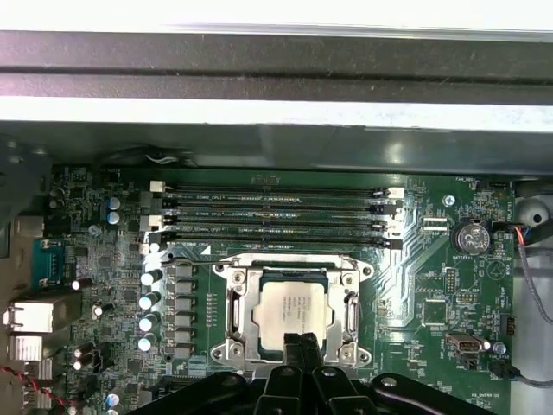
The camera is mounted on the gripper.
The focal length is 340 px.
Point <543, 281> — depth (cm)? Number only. 23.4
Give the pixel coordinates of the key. Not visible
